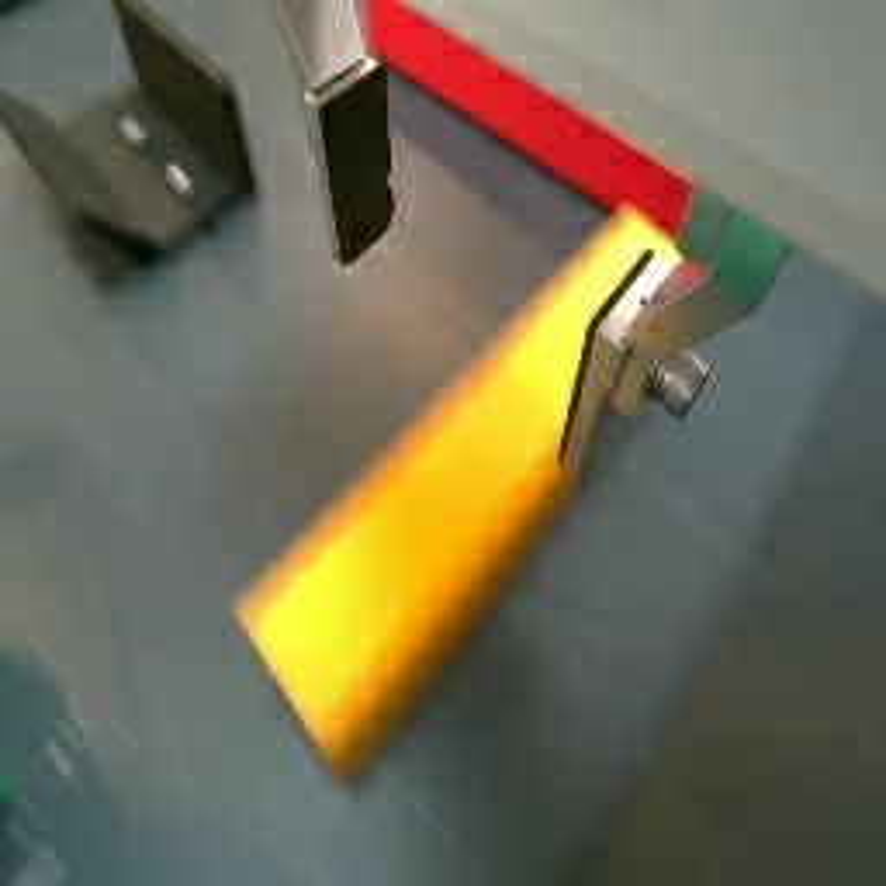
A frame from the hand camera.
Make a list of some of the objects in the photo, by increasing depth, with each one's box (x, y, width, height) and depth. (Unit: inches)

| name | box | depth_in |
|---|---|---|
| yellow block | [235, 211, 440, 564] | 6.4 |
| red bar | [367, 0, 322, 232] | 11.1 |
| black metal bracket | [0, 0, 253, 253] | 11.8 |

